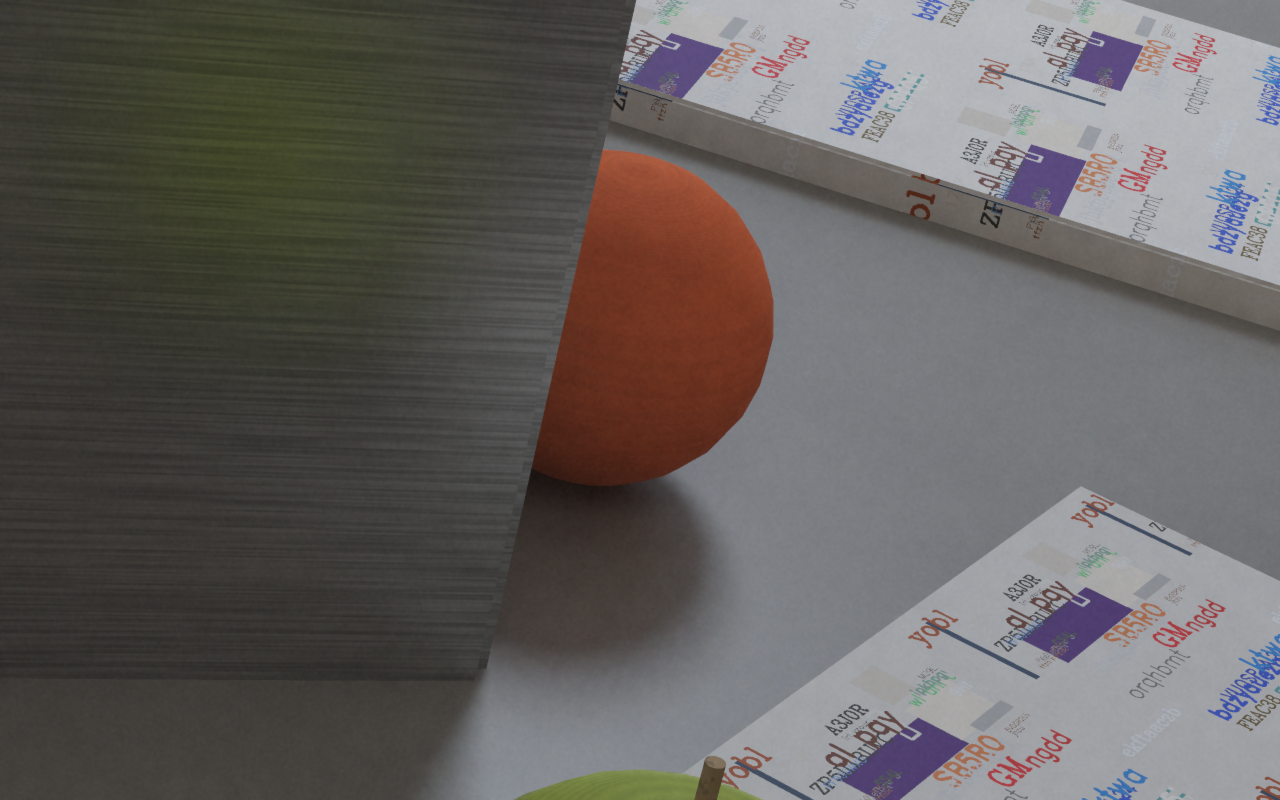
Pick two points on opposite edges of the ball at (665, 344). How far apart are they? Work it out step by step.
Physical size ~ 5.1 cm
Opposite edges: (634, 482), (702, 180)
Size in pixels = sqrt((702 - 634)**2 + (482 - 180)**2) = 310 px
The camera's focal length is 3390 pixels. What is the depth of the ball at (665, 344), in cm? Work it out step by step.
Distance from the camera = focal length * physical size / size in pixels = 3390 * 5.1 / 310 = 55.8 cm
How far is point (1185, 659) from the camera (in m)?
0.523
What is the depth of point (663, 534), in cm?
57.1
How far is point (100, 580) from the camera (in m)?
0.489
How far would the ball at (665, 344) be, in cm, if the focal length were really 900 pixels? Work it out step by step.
Distance from the camera = focal length * physical size / size in pixels = 900 * 5.1 / 310 = 14.8 cm
